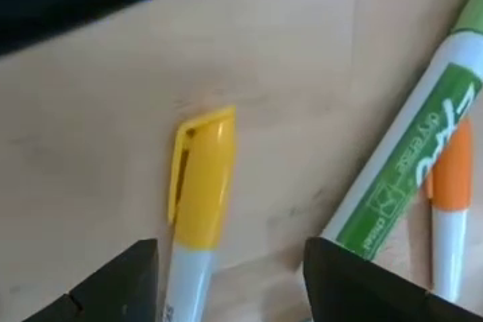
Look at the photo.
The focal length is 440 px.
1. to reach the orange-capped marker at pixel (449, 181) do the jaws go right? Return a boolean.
True
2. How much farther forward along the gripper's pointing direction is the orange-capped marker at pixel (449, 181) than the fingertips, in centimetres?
4.9 cm.
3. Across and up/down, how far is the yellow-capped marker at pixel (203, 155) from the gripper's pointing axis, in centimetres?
Left 0.8 cm, up 2.5 cm.
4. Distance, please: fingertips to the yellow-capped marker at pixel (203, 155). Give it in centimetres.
2.8 cm.
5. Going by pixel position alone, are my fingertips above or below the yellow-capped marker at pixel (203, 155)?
Below.
